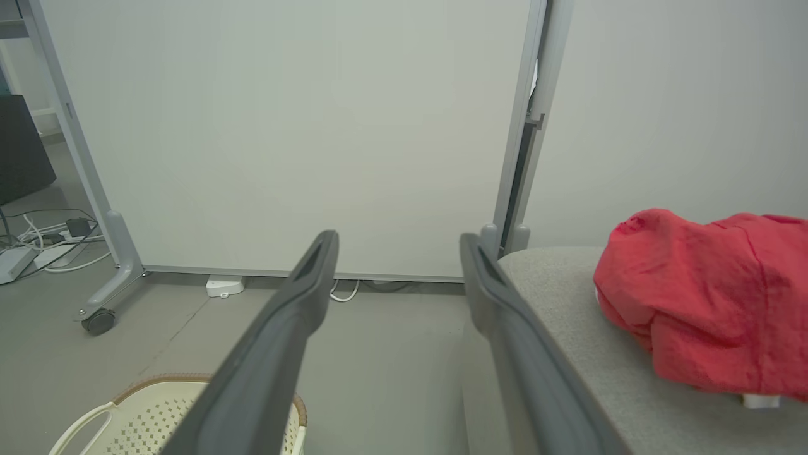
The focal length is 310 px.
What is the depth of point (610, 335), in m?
0.293
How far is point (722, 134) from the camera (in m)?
0.636
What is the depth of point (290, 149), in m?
0.688
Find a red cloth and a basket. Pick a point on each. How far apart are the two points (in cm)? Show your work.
Red cloth: at (702, 283), depth ≈ 20.0 cm
Basket: at (147, 409), depth ≈ 45.7 cm
Gap across the image ≈ 64.7 cm
Depth gap = 45.7 − 20.0 = 25.7 cm
Straight-line distance = √(gap across the image² + depth gap²) = √(64.7² + 25.7²) = 69.6 cm
